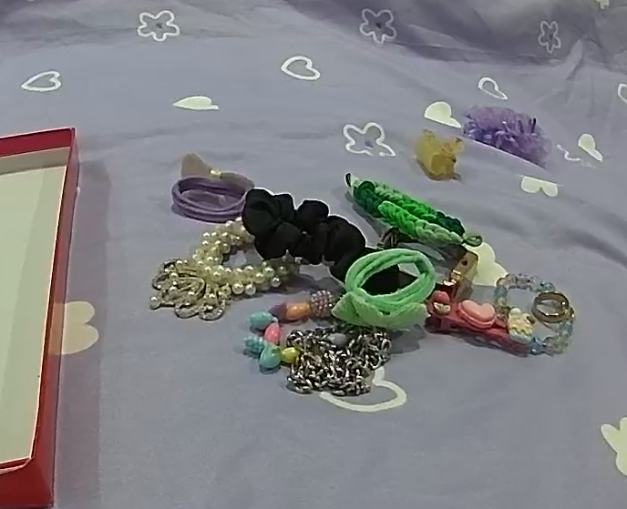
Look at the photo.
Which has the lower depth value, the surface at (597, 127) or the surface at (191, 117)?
surface at (191, 117)

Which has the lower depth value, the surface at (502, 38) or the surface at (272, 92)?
surface at (272, 92)

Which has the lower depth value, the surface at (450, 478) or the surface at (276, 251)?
surface at (450, 478)

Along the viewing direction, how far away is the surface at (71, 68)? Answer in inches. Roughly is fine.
19

